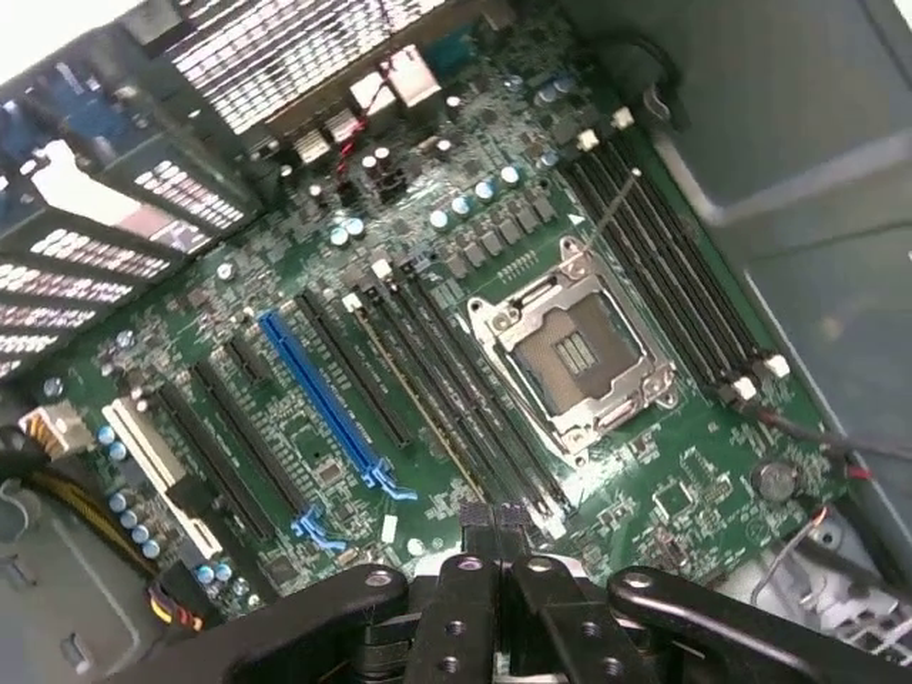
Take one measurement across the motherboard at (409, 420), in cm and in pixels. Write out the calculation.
Physical span ≈ 30.7 cm
Edge pixels: (186, 566), (701, 231)
Span in pixels = √((701 − 186)² + (566 − 231)²) = 614 px
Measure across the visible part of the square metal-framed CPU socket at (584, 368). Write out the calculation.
Physical span ≈ 8.3 cm
Edge pixels: (530, 284), (620, 423)
Span in pixels = √((620 − 530)² + (423 − 284)²) = 166 px
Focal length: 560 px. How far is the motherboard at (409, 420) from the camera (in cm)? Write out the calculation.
Distance from the camera = focal length × physical span / span in pixels = 560 × 30.7 / 614 = 28.0 cm
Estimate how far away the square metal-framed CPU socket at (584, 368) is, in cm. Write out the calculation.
Distance from the camera = focal length × physical span / span in pixels = 560 × 8.3 / 166 = 28.0 cm
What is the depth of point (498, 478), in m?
0.28
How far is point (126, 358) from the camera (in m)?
0.27
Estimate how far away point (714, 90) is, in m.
0.23
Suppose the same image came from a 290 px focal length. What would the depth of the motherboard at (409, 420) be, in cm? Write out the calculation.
Distance from the camera = focal length × physical span / span in pixels = 290 × 30.7 / 614 = 14.5 cm
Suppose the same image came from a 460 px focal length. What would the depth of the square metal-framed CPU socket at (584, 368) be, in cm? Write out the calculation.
Distance from the camera = focal length × physical span / span in pixels = 460 × 8.3 / 166 = 23.0 cm
